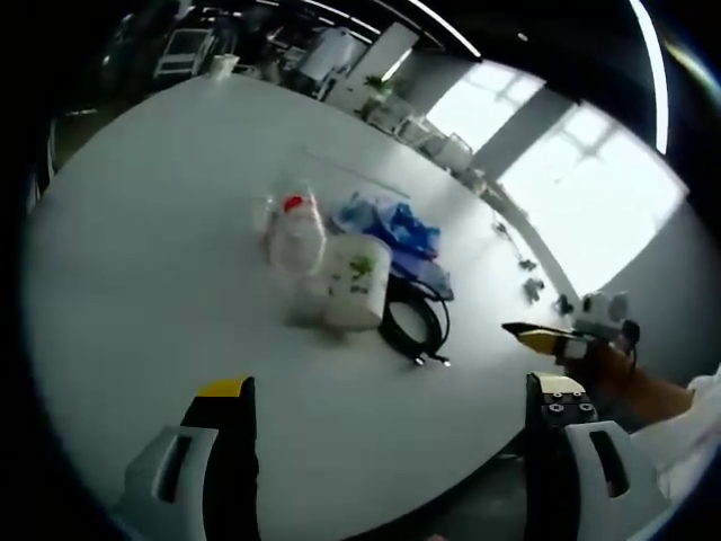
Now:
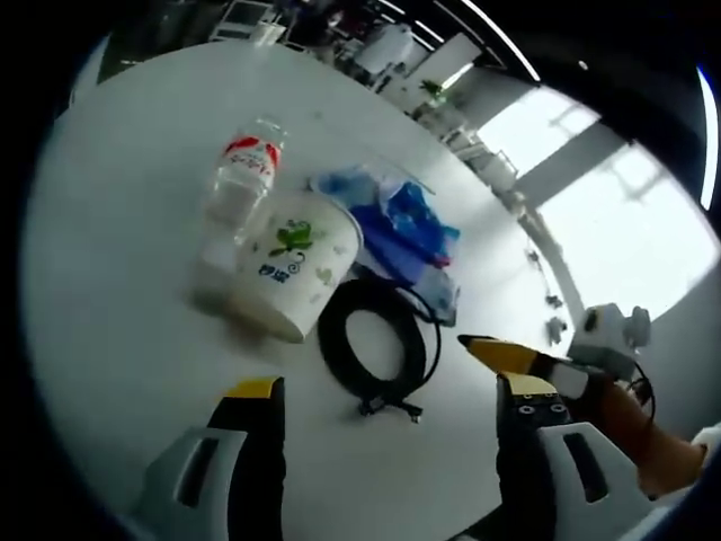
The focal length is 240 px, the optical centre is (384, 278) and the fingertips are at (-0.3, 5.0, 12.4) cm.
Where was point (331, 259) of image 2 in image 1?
[383, 274]
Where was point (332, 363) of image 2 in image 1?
[388, 339]
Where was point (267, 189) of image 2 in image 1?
[325, 236]
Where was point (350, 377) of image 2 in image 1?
[401, 345]
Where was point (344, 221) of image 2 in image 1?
[383, 248]
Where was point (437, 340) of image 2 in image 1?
[445, 312]
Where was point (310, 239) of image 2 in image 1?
[370, 265]
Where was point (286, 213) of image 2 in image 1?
[347, 251]
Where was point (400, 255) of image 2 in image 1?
[402, 257]
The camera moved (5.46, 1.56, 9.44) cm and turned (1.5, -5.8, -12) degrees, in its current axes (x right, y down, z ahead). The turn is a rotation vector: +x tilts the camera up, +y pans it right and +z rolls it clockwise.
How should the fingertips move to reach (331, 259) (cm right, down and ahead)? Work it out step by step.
Match in image 1: (383, 274)
Lens distortion: small
With the camera's turn undone = (383, 274) rotated by (-1.5, 5.8, 12) degrees = (407, 283)
Disparity in x = 407 − 331 = 76 px
Pixels from centre = 407 − 384 = 23 px
Depth = (focal length × move right − pixels from centre × move ahead) ÷ disparity = (240 × 5.46 − 23 × 9.44) ÷ 76 = (1310.4 − 217.12) ÷ 76 = 1093.28 ÷ 76 = 14.4 cm
Right of the camera = (x − centre x) × depth ÷ focal length = (331 − 384) × 14.4 ÷ 240 = -3.2 cm
Down from the camera = (y − centre y) × depth ÷ focal length = (259 − 278) × 14.4 ÷ 240 = -1.1 cm
Offset = (right, down, depth) − fingertips = (-3.2, -1.1, 14.4) − (-0.3, 5.0, 12.4) = (-2.9, -6.1, 2.0) cm
Between the fingers? no
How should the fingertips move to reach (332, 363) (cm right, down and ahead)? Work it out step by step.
Match in image 1: (388, 339)
Lens distortion: small
With the camera's turn undone = (388, 339) rotated by (-1.5, 5.8, 12) degrees = (399, 348)
Disparity in x = 399 − 332 = 67 px
Pixels from centre = 399 − 384 = 15 px
Depth = (focal length × move right − pixels from centre × move ahead) ÷ disparity = (240 × 5.46 − 15 × 9.44) ÷ 67 = (1310.4 − 141.6) ÷ 67 = 1168.8 ÷ 67 = 17.4 cm
Right of the camera ≈ -4.1 cm
Down from the camera ≈ 6.6 cm
Offset = (right, down, depth) − fingertips = (-4.1, 6.6, 17.4) − (-0.3, 5.0, 12.4) = (-3.8, 1.6, 5.0) cm
Between the fingers? no
